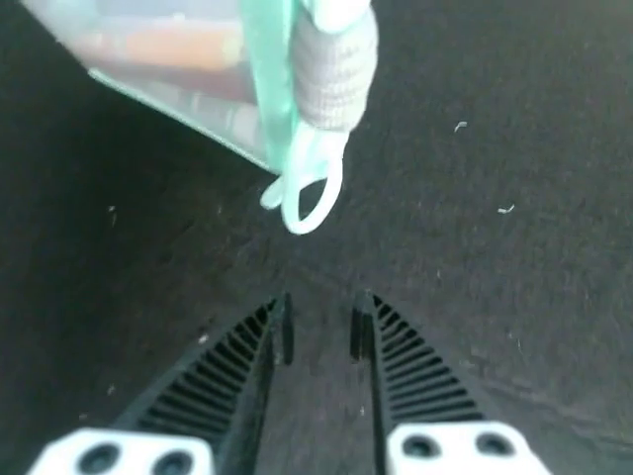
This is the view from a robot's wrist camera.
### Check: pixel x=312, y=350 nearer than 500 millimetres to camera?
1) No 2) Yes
2

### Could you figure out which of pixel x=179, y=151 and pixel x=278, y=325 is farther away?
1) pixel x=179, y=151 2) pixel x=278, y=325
1

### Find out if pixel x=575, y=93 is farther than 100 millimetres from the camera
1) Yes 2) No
1

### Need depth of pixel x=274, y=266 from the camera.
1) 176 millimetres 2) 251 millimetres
2

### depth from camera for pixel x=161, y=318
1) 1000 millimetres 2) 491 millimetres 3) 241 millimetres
3

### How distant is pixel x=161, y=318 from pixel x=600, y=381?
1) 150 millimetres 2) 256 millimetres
2

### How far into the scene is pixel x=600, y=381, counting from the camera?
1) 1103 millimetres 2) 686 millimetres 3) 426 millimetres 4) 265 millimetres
4

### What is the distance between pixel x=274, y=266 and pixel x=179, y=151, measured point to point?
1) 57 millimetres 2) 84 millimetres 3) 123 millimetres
2

